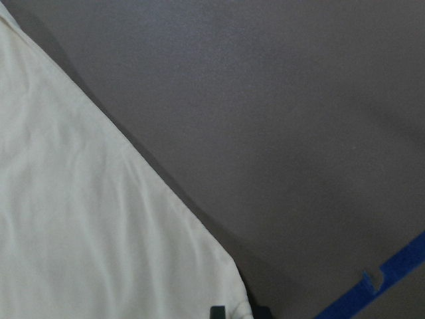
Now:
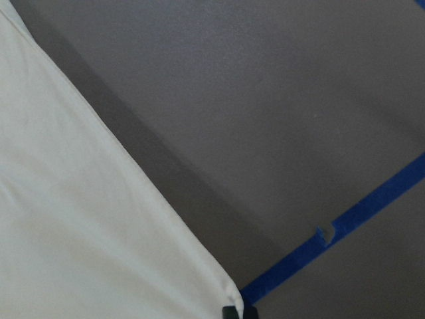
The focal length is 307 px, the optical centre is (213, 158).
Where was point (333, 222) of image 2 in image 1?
[381, 266]
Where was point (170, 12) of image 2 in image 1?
[189, 41]
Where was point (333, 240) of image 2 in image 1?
[382, 287]
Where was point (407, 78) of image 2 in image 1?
out of view
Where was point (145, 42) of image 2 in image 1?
[163, 73]
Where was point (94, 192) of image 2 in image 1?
[113, 235]
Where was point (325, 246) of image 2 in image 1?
[373, 294]
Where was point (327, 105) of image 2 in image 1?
[366, 136]
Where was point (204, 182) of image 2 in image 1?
[233, 223]
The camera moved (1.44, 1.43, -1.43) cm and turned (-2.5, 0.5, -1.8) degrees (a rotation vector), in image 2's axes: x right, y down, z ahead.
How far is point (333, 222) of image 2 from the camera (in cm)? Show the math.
Same point in image 1: (381, 266)
Lens distortion: small
Without the rotation = (381, 266) rotated by (2.5, -0.5, 1.8) degrees = (372, 256)
Shift in x = 372 - 333 = 39 px
Pixels from centre = 372 - 213 = 159 px
Depth = (focal length × move right - pixels from centre × move ahead) / shift = (307 × 1.44 - 159 × (-1.43)) / 39 = (442.08 - (-227.37)) / 39 = 669.45 / 39 = 17.2 cm
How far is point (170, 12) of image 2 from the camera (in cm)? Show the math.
Same point in image 1: (189, 41)
Lens distortion: small
Without the rotation = (189, 41) rotated by (2.5, -0.5, 1.8) degrees = (190, 25)
Shift in x = 190 - 170 = 20 px
Pixels from centre = 190 - 213 = -23 px
Depth = (focal length × move right - pixels from centre × move ahead) / shift = (307 × 1.44 - (-23) × (-1.43)) / 20 = (442.08 - 32.89) / 20 = 409.19 / 20 = 20.5 cm
